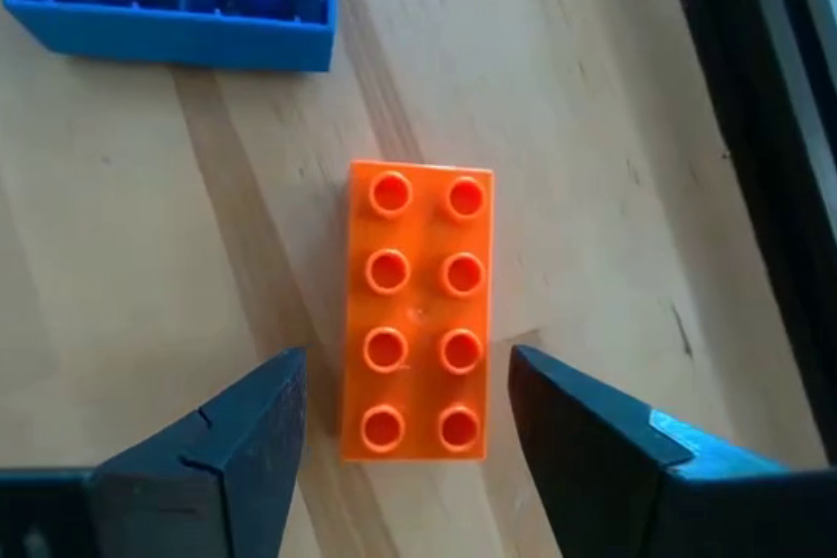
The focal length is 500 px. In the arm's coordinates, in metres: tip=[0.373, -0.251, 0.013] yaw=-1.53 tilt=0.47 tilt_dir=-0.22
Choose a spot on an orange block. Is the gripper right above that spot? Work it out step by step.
Orange block: at (422, 310)
Spot straight below the gripper: (415, 364)
Offset right in the picture ~ 0.000 m
Offset up in the picture ~ 0.012 m
Picture right, in the arm's axes = (cos(yaw), sin(yaw)) = (cos(-1.53), sin(-1.53)) = (0.041, -0.999)
Picture up, in the arm's axes = (-sin(yaw), cos(yaw)) = (0.999, 0.041)
Move = offset right * picture right + offset up * picture up = 0.000 * (0.041, -0.999) + 0.012 * (0.999, 0.041) = (0.012, 0.000) m
Goal = tip + move = (0.373, -0.251) + (0.012, 0.000) = (0.385, -0.251) m
Length of the move = sqrt(0.012**2 + 0.000**2) = 0.012 m
Lined up (within 0.02 m)? 0.012 < 0.02, so yes
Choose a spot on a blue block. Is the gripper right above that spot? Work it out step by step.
Blue block: at (171, 31)
Spot straight below the gripper: (415, 364)
Offset right in the picture ~ -0.053 m
Offset up in the picture ~ 0.070 m
Picture right, in the arm's axes = (cos(yaw), sin(yaw)) = (cos(-1.53), sin(-1.53)) = (0.041, -0.999)
Picture up, in the arm's axes = (-sin(yaw), cos(yaw)) = (0.999, 0.041)
Move = offset right * picture right + offset up * picture up = -0.053 * (0.041, -0.999) + 0.070 * (0.999, 0.041) = (0.068, 0.056) m
Goal = tip + move = (0.373, -0.251) + (0.068, 0.056) = (0.441, -0.195) m
Length of the move = sqrt(0.068**2 + 0.056**2) = 0.088 m
Lined up (within 0.02 m)? 0.088 >= 0.02, so no
